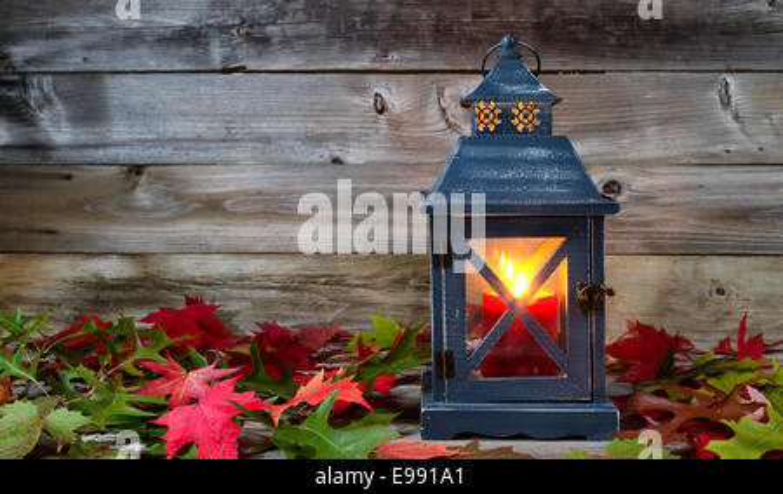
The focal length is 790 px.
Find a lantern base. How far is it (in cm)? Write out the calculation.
Location: (517, 420)
Edges: (421, 418), (618, 421)
Span in the image = sqrt((618 - 421)^2 + (421 - 418)^2) = 197 px
Actual span: about 14.8 cm
Depth = focal length * actual span / span in the image = 790 * 14.8 / 197 = 59.4 cm
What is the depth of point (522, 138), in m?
0.617
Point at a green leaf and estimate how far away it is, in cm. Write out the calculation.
Location: (329, 437)
Edges: (272, 439), (395, 433)
Span in the image = sqrt((395 - 272)^2 + (439 - 433)^2) = 123 px
Actual span: about 8.7 cm
Depth = focal length * actual span / span in the image = 790 * 8.7 / 123 = 55.9 cm
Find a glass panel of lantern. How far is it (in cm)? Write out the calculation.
Location: (538, 307)
Edges: (512, 376), (522, 239)
Span in the image = sqrt((522 - 512)^2 + (376 - 239)^2) = 137 px
Actual span: about 10.7 cm
Depth = focal length * actual span / span in the image = 790 * 10.7 / 137 = 61.7 cm
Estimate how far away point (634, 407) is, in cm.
63.5
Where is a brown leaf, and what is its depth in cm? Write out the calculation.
Location: (684, 409)
Edges: (623, 409), (757, 406)
Span in the image = sqrt((757 - 623)^2 + (409 - 406)^2) = 134 px
Actual span: about 10.3 cm
Depth = focal length * actual span / span in the image = 790 * 10.3 / 134 = 60.7 cm
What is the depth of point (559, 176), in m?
0.600
